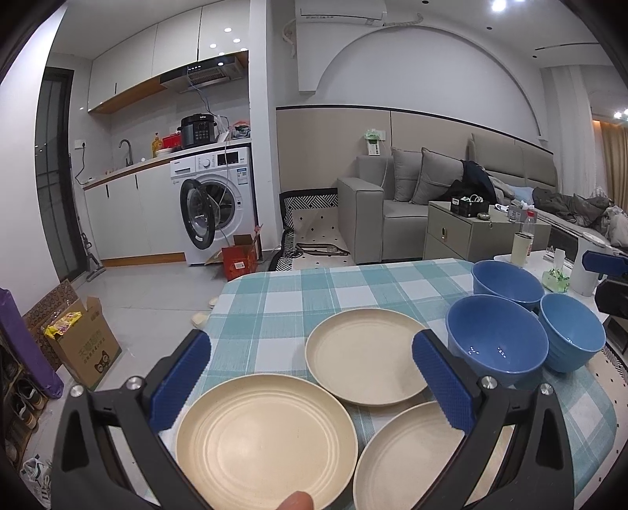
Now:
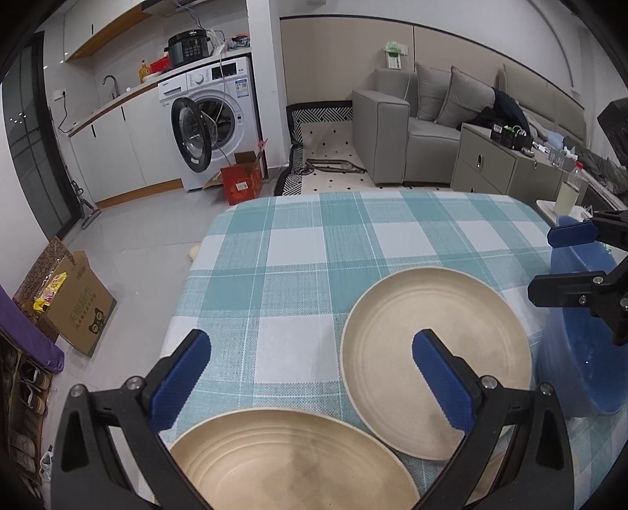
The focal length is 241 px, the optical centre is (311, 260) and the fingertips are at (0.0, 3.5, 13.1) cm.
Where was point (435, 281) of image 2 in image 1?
[370, 316]
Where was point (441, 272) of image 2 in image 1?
[376, 310]
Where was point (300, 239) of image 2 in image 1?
[285, 297]
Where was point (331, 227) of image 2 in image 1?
[307, 290]
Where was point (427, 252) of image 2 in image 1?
[371, 303]
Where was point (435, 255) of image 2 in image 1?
[376, 304]
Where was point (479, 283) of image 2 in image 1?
[405, 317]
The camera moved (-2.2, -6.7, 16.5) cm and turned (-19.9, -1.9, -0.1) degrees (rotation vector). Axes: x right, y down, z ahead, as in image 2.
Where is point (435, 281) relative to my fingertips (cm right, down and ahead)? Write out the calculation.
Same point in image 1: (370, 316)
Lens distortion: too large to triangulate
Estimated depth ≈ 24.4 cm
Right of the camera ≈ 13.8 cm
Down from the camera ≈ 2.3 cm
Offset = (right, down, depth) − fingertips = (13.8, 2.3, 24.4) − (0.0, 3.5, 13.1) = (13.8, -1.2, 11.3) cm
Would the fingertips close on that exact spot? no
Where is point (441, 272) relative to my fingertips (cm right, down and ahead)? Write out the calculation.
Same point in image 1: (376, 310)
Lens distortion: too large to triangulate
Estimated depth ≈ 24.1 cm
Right of the camera ≈ 14.4 cm
Down from the camera ≈ 1.3 cm
Offset = (right, down, depth) − fingertips = (14.4, 1.3, 24.1) − (0.0, 3.5, 13.1) = (14.4, -2.2, 11.0) cm
Would the fingertips close on that exact spot? no
